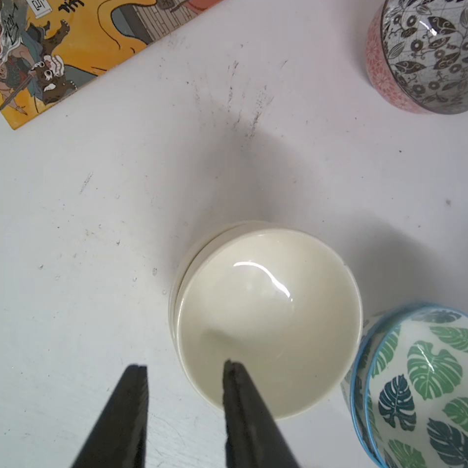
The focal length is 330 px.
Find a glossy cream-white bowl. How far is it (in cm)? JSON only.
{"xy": [267, 299], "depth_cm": 24.7}
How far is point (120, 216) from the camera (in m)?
0.270
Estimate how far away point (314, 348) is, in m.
0.217
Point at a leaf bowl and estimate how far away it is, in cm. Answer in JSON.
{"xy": [431, 52], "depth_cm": 32.2}
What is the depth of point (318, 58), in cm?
31.6
